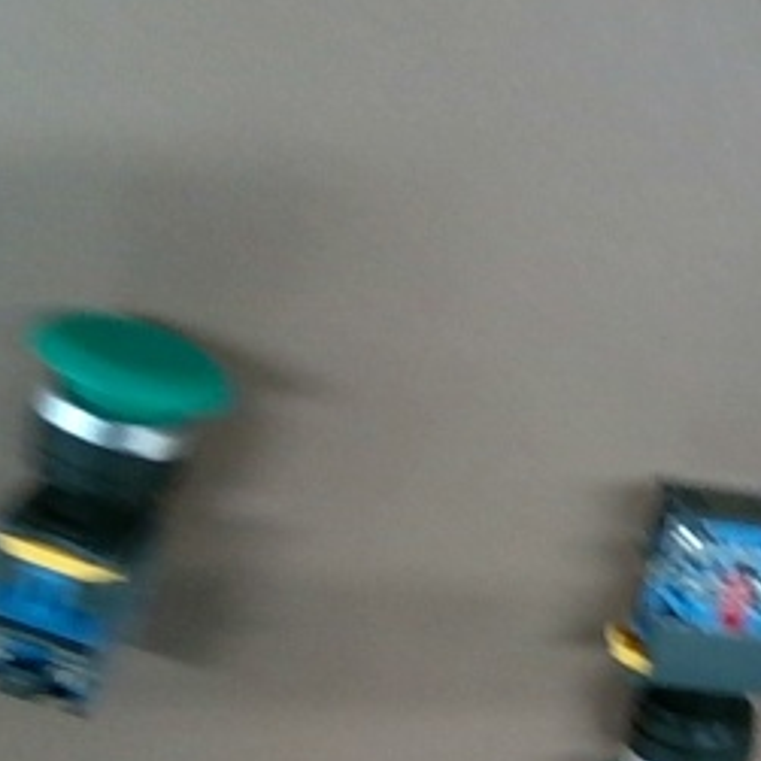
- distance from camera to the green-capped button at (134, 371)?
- Approx. 229 millimetres
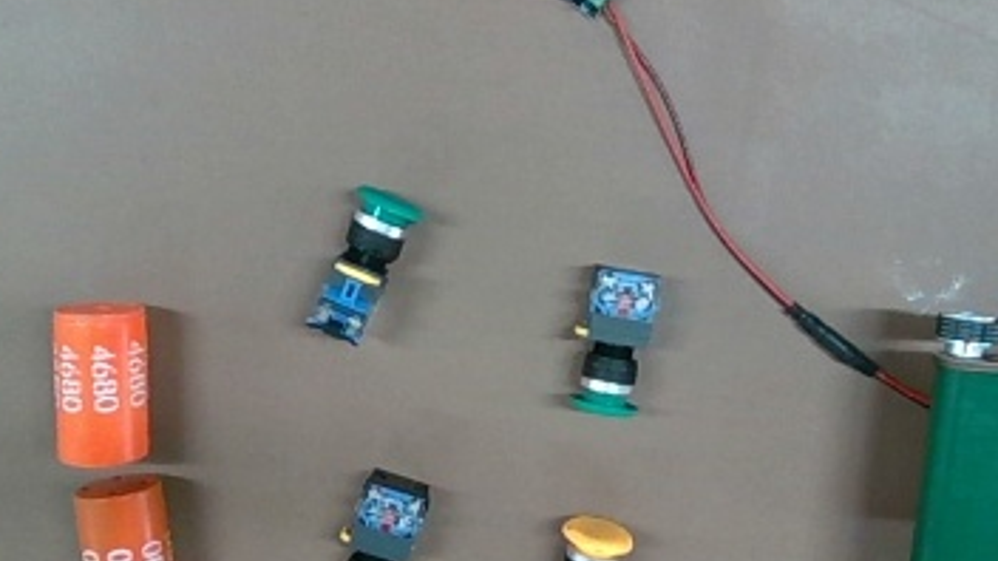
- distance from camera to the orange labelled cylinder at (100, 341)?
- Approx. 561 millimetres
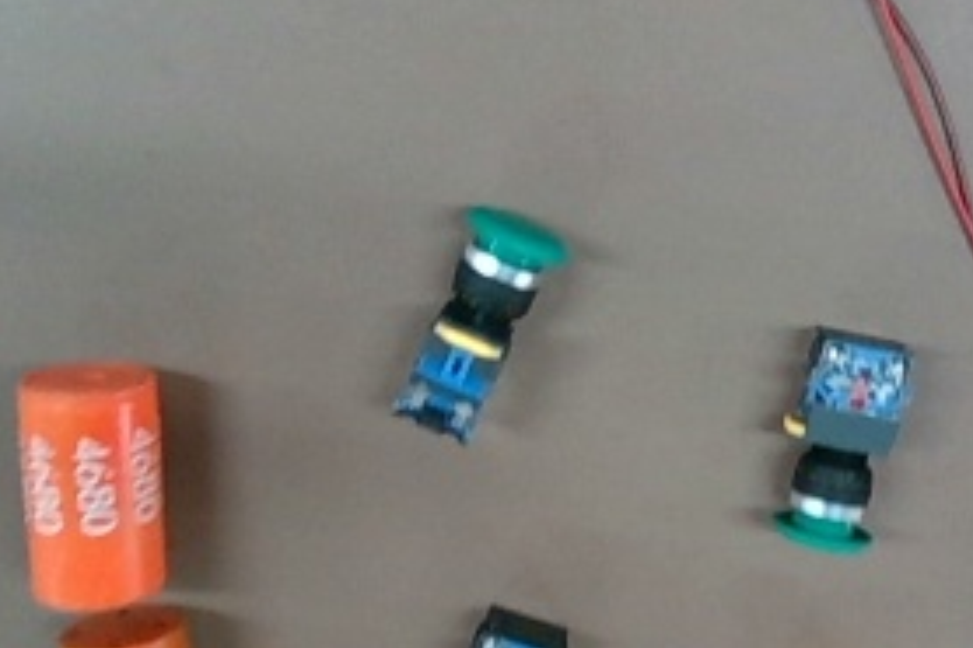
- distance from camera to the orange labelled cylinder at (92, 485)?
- Approx. 472 millimetres
